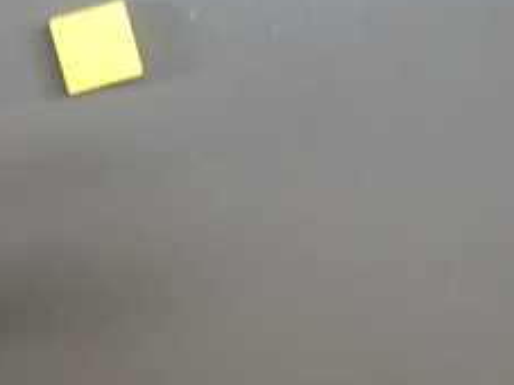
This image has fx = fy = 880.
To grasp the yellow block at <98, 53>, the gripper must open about 53 millimetres.
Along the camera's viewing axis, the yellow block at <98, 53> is 581 millimetres out.
